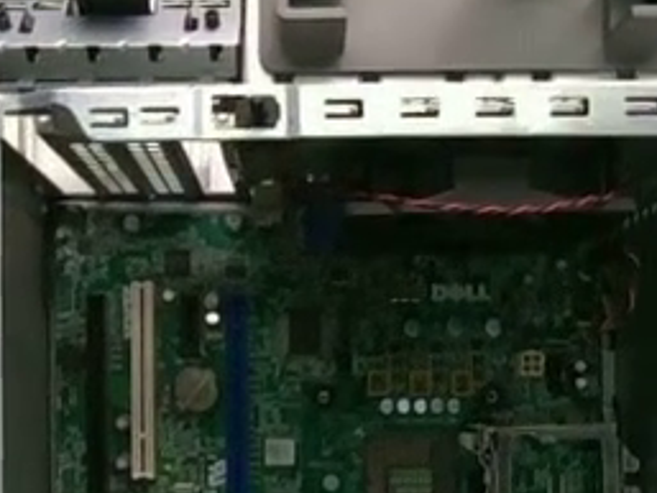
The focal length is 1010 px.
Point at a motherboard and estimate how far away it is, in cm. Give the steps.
Position in the image: (279, 389)
Opposite edges: (56, 479), (623, 472)
Apparent span = √((623 - 56)² + (479 - 472)²) = 567 px
Physical span ≈ 24.5 cm
Depth = focal length · physical span / apparent span = 1010 · 24.5 / 567 = 43.6 cm
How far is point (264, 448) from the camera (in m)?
0.447
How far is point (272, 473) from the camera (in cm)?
44.7
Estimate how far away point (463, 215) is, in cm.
32.6
